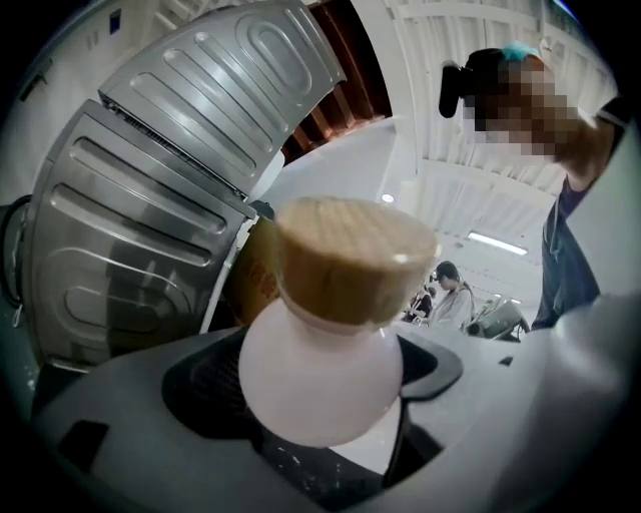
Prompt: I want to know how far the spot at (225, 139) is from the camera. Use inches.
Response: 11.1 inches

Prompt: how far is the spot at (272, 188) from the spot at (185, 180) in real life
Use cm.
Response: 169.2 centimetres

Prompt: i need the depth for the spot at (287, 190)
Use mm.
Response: 1614 millimetres

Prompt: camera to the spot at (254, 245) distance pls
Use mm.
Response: 658 millimetres

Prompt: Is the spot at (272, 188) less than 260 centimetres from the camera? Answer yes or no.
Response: yes

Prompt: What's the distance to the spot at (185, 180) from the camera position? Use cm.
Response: 24.8 centimetres

